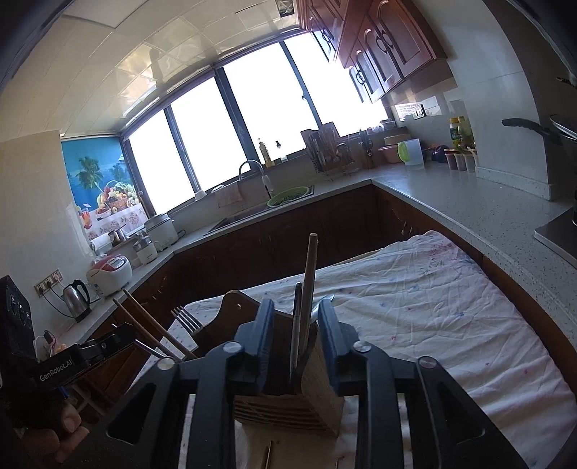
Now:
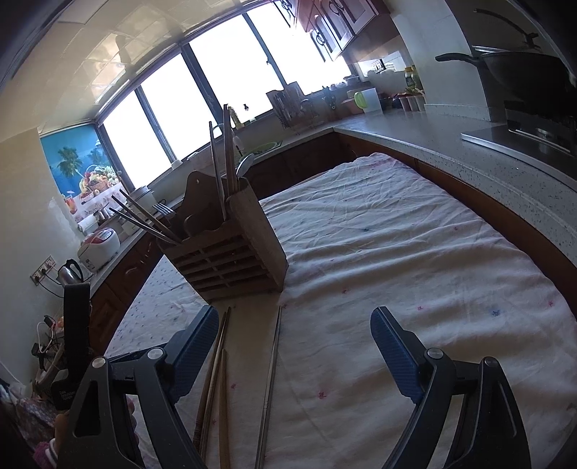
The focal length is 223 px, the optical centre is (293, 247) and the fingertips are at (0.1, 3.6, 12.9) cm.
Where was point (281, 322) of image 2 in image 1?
out of view
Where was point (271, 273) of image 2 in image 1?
[329, 426]
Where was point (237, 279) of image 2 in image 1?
[284, 425]
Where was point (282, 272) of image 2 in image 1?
[338, 416]
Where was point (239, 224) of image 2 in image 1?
[308, 399]
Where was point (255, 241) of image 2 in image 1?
[321, 405]
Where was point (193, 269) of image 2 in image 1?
[232, 407]
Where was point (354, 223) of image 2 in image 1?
[423, 352]
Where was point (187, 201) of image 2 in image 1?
[223, 322]
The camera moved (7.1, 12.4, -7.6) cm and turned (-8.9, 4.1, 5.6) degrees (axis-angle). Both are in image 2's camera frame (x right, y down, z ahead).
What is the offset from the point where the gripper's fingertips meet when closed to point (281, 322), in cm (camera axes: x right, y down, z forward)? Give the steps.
In image 1: out of view, so can't triangulate
Estimated depth ≈ 24.7 cm
Right of the camera ≈ -1.3 cm
Down from the camera ≈ 8.6 cm
From the fingertips = (right, down, depth) − fingertips = (-1.3, 8.6, 24.7) − (0.1, 3.6, 12.9) = (-1.4, 5.0, 11.8) cm
If I closed now, would that point be between the fingertips? no
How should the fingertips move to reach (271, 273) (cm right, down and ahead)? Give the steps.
In image 1: (329, 426)
Lens distortion: too large to triangulate
Estimated depth ≈ 27.8 cm
Right of the camera = (x − centre x) × depth / focal length = (271 − 293) × 27.8 / 223 = -2.7 cm
Down from the camera = (y − centre y) × depth / focal length = (273 − 247) × 27.8 / 223 = 3.2 cm
From the fingertips = (right, down, depth) − fingertips = (-2.7, 3.2, 27.8) − (0.1, 3.6, 12.9) = (-2.8, -0.4, 14.9) cm
If I closed now, would that point be between the fingertips? no
